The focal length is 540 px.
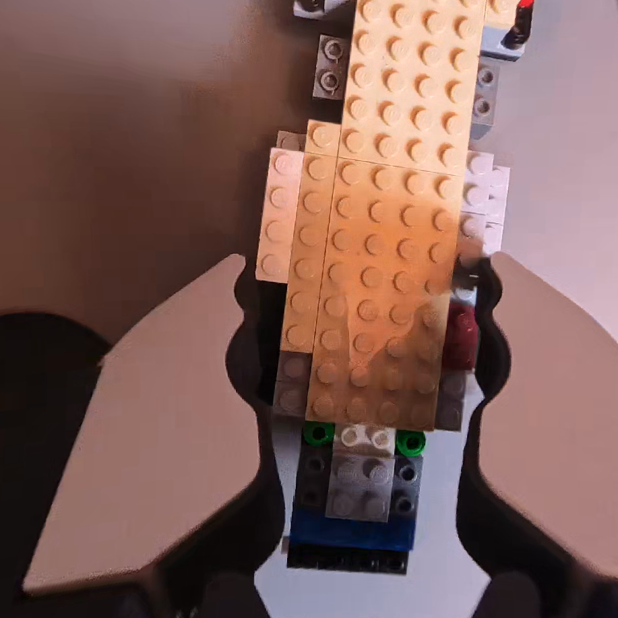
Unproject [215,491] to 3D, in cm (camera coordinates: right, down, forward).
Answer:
(-1.2, 2.3, 7.3)

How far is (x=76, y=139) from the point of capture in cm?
18.7

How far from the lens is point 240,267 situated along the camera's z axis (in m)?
0.12

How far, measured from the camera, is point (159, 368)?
0.312ft

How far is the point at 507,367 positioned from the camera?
0.09 metres

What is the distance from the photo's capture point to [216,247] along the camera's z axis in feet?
0.59

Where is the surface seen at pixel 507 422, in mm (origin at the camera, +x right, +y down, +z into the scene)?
(30, 17, 78)

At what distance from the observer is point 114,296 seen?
190 mm

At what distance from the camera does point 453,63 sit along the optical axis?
13.0 centimetres

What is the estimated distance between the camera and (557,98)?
0.15 meters

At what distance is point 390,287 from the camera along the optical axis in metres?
0.13

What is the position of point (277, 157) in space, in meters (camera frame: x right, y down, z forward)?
(-0.007, -0.036, 0.130)

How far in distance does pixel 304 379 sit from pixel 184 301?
3.9 cm
